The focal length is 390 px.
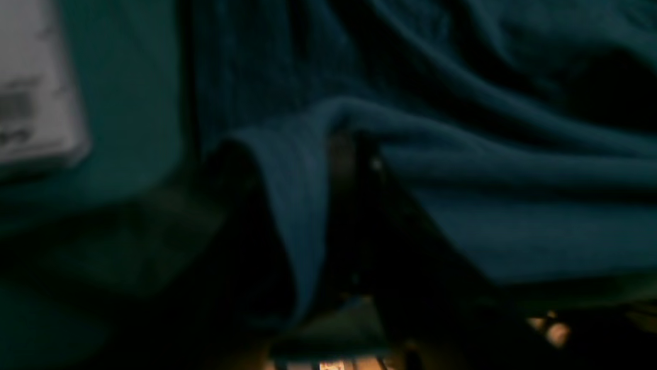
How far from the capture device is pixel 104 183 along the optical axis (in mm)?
167

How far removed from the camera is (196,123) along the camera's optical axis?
0.179 meters

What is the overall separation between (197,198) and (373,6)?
12.0 cm

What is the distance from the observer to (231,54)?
17.9cm

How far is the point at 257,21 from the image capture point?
0.597 feet

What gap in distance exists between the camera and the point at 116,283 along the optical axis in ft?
0.535

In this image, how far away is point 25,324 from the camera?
0.492 ft

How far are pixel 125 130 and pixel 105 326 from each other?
0.083 metres

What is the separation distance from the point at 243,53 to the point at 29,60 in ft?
0.272

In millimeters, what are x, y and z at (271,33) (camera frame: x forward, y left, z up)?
(182, 26, 71)

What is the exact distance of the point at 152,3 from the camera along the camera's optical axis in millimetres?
182

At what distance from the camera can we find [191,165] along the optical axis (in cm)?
17.6

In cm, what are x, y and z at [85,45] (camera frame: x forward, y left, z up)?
(17.3, 10.7, 6.2)

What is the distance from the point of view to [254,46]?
7.10 inches

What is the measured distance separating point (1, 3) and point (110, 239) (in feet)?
0.336

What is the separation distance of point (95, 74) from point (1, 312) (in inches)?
4.06

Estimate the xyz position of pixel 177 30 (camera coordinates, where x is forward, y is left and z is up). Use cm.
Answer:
(18.3, 7.0, 7.2)
